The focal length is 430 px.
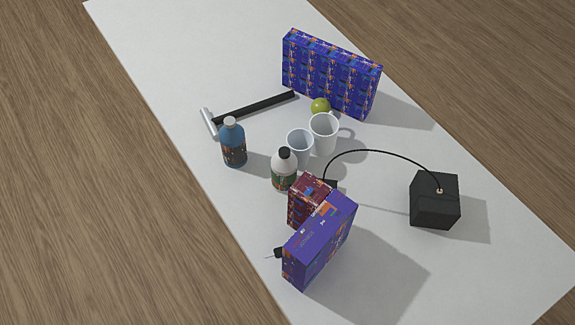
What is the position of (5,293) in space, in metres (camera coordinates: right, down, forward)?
(-1.086, 0.506, 1.643)

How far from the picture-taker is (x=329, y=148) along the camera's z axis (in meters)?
1.196

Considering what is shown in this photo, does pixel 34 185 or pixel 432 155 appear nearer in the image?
pixel 432 155

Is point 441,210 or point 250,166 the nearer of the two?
point 441,210

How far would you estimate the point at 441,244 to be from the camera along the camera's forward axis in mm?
1092

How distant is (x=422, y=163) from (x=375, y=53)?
4.264ft

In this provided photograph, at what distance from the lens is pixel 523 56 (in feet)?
7.770

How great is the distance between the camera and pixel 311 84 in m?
1.287

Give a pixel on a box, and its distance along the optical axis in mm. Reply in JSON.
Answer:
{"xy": [329, 74], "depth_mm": 1208}

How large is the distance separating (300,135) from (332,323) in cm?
48.4

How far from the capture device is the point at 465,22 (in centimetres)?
251.1

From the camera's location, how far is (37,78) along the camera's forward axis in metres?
2.221

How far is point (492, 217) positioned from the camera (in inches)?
44.68

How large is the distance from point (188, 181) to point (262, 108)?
0.759 meters

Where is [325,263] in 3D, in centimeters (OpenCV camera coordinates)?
(9.4, 24.9, 104.8)

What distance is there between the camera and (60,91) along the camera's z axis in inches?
85.83

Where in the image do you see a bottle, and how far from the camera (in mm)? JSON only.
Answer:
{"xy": [283, 170], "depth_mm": 1064}

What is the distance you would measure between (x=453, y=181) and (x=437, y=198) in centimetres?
7.0

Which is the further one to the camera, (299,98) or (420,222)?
(299,98)

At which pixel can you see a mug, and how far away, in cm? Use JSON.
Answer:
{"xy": [323, 128], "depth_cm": 123.9}
